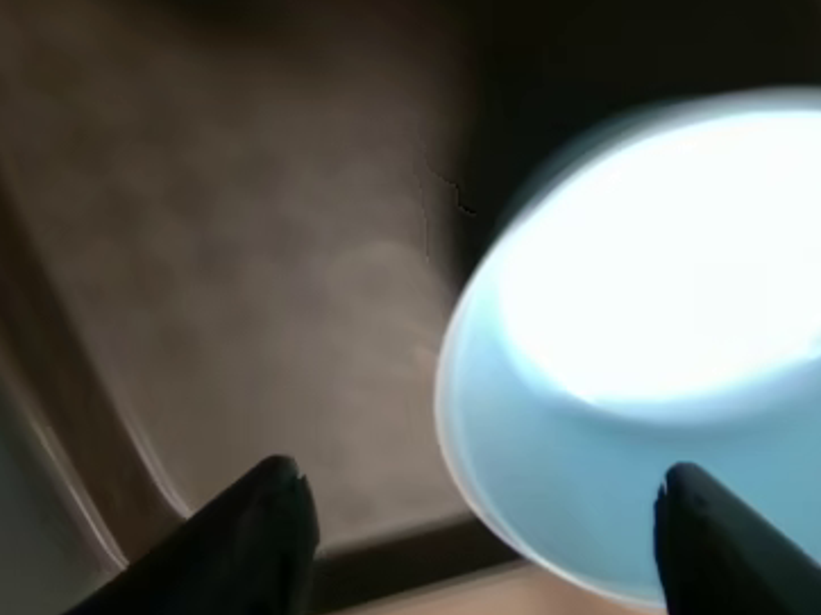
The distance from the fingertips to the light blue bowl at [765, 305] is 4.6 inches.
